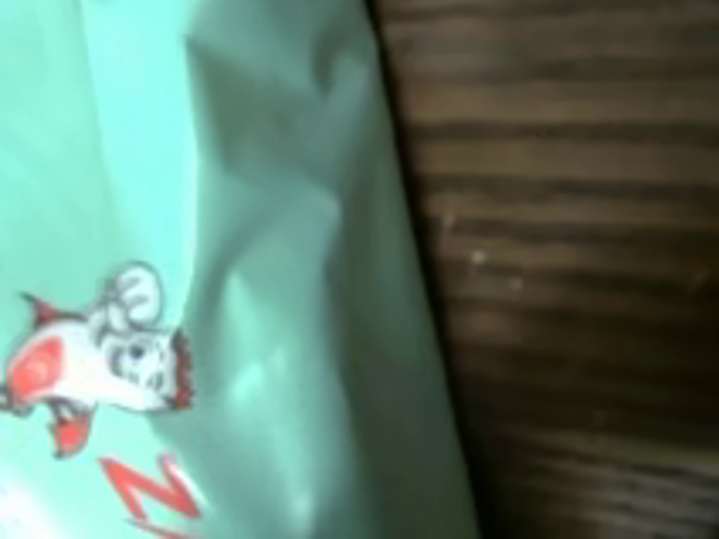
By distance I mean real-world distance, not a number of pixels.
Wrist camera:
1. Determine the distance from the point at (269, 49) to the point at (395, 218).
Around 18 millimeters.
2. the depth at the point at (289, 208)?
Around 86 millimeters.
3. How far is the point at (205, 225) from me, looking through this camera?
Around 83 millimeters.
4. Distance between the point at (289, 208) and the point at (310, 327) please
Around 9 millimeters.
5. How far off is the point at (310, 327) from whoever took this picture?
Around 86 millimeters.
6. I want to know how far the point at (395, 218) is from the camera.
Around 93 millimeters.
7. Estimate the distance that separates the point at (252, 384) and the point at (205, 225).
Around 13 millimeters.
